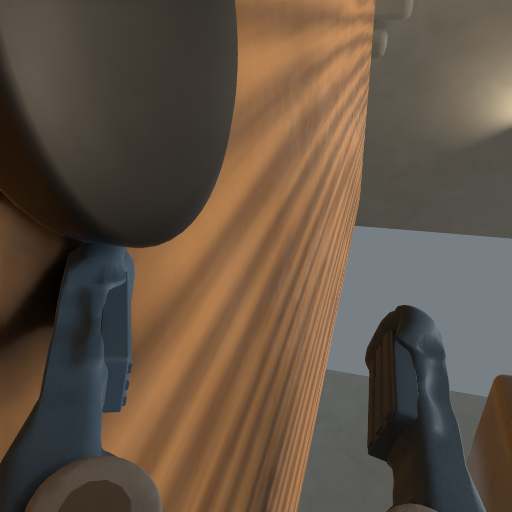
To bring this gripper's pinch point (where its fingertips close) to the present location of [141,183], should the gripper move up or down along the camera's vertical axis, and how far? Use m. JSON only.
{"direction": "up", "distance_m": 0.030}

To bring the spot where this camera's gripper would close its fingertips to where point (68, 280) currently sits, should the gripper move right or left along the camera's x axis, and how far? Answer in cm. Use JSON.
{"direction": "left", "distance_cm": 4.3}

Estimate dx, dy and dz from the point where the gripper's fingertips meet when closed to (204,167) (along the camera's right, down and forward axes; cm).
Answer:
(-1.6, -4.0, 0.3)

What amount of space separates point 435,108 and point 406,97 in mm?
315

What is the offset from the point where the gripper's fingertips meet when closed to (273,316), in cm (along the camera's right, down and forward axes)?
(1.4, 3.7, 23.4)

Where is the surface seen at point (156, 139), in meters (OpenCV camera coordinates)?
(-0.023, -0.027, 0.097)

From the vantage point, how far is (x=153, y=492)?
6.1 centimetres

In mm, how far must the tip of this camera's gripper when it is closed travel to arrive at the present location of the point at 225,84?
70

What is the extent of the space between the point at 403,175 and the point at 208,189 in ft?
16.58

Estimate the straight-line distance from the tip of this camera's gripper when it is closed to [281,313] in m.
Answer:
0.27

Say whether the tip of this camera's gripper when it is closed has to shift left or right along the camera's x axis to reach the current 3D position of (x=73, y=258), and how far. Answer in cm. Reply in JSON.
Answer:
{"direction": "left", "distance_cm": 4.4}

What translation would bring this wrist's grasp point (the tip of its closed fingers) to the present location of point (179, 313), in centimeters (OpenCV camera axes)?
(-3.2, 1.0, 5.6)

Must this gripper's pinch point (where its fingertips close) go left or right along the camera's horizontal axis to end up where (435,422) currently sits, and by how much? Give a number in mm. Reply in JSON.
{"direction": "right", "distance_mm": 37}

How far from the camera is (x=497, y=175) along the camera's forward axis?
453.8cm

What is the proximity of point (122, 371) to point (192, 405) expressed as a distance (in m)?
0.13

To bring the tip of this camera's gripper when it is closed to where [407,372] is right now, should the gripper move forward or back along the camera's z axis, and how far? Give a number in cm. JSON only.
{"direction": "back", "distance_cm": 2.2}

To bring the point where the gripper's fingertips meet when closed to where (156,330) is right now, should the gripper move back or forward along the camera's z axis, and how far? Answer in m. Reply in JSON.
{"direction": "forward", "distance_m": 0.038}

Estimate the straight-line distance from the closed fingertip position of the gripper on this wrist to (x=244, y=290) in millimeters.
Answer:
144

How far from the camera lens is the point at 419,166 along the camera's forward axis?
4716 mm

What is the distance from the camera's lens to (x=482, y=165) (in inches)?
178.25
